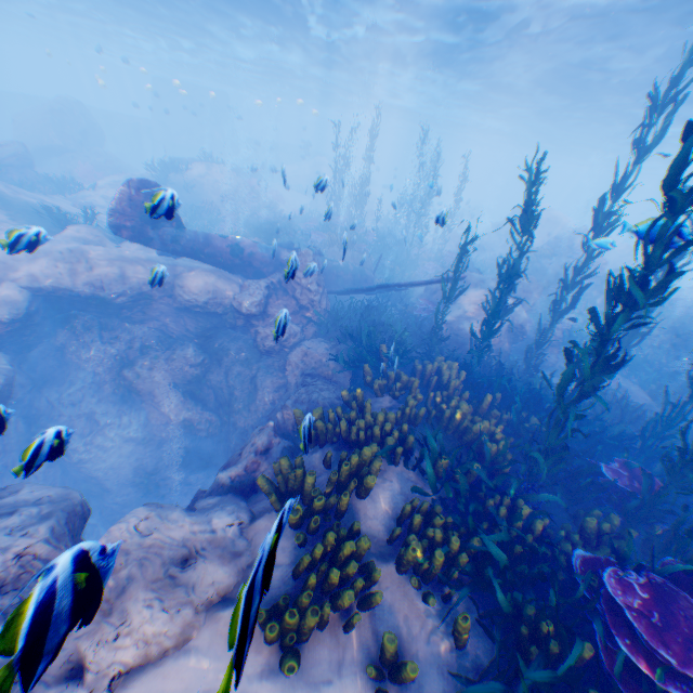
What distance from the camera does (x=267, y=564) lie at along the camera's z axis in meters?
1.49

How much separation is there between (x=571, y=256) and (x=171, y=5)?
31.6 meters

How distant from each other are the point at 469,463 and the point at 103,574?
4990mm

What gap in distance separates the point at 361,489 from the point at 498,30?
23594 millimetres

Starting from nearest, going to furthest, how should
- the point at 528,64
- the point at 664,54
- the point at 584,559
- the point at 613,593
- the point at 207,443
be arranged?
the point at 613,593
the point at 584,559
the point at 207,443
the point at 664,54
the point at 528,64

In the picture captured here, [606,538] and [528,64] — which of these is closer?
[606,538]

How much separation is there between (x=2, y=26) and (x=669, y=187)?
72.2 m

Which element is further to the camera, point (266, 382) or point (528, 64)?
point (528, 64)

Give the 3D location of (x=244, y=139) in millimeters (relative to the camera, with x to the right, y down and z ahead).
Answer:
(-13889, -28145, 47031)

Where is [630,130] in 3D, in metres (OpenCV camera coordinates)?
(24.70, -18.77, 30.11)

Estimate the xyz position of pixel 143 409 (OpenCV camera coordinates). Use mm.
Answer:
(-7498, 2339, 12797)

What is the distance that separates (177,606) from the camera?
12.3 feet

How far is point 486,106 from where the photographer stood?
3238 cm

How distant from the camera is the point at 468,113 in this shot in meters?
36.4

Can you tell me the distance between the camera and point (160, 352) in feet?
41.1

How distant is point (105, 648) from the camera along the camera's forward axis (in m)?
3.37

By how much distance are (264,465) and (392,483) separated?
244 cm

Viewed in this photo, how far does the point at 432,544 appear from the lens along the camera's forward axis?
15.0ft

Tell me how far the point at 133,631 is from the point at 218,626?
0.81 metres

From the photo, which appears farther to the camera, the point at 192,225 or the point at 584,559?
the point at 192,225

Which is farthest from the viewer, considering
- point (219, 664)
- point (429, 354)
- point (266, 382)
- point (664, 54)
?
point (664, 54)

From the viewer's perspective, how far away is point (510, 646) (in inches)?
154

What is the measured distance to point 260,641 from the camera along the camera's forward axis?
12.0 ft
